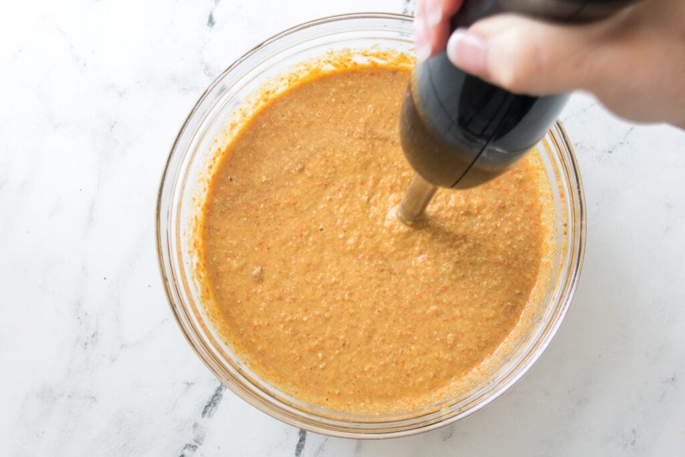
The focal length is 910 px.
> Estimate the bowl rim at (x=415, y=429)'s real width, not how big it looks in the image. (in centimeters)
About 24.1 centimeters across.
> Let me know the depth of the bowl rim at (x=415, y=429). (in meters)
I'd say 0.506 meters.
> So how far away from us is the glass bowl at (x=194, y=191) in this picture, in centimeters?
Maybe 55.2 centimeters.
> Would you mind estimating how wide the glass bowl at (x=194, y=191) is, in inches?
I'd estimate 9.8 inches.
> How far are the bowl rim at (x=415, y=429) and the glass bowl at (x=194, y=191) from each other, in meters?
~0.192 meters
